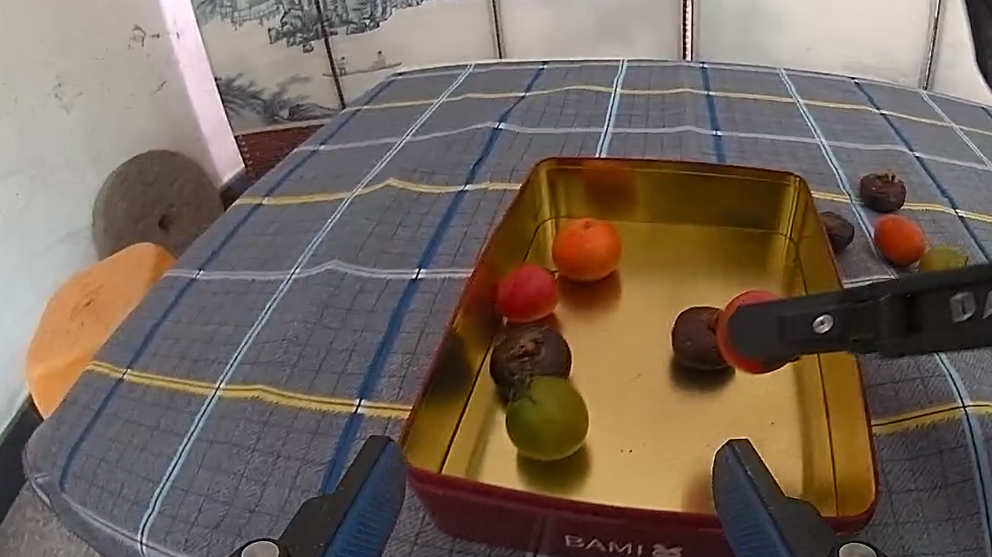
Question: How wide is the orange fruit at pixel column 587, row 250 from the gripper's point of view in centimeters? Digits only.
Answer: 4.1

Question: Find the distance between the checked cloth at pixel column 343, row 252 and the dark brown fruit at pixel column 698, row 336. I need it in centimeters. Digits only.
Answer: 25.8

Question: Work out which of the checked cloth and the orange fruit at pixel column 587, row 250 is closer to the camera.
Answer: orange fruit

